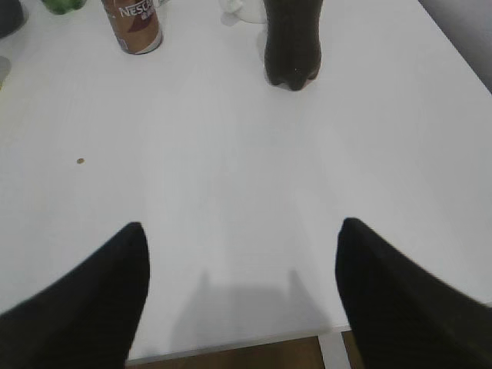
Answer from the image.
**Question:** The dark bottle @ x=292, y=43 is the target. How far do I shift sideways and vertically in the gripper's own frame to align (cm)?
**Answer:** 4.7 centimetres right, 3.7 centimetres up

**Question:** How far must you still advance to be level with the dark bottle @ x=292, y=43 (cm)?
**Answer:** 24.7 centimetres

